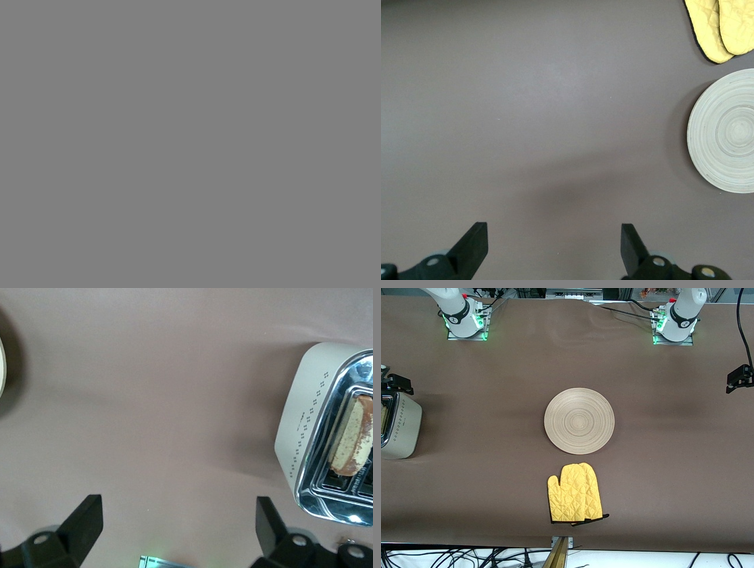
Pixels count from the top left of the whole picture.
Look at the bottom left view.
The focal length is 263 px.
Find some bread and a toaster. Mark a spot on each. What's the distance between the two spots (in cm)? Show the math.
Bread: pixel (352, 436), depth ≈ 31.3 cm
Toaster: pixel (305, 433), depth ≈ 37.6 cm
Offset across the image ≈ 3.2 cm
Depth offset = 37.6 - 31.3 = 6.3 cm
Distance = sqrt(offset across the image^2 + depth offset^2) = sqrt(3.2^2 + 6.3^2) = 7.1 cm
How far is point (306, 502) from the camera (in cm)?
38.3
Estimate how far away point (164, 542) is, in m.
0.64
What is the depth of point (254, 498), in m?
0.58
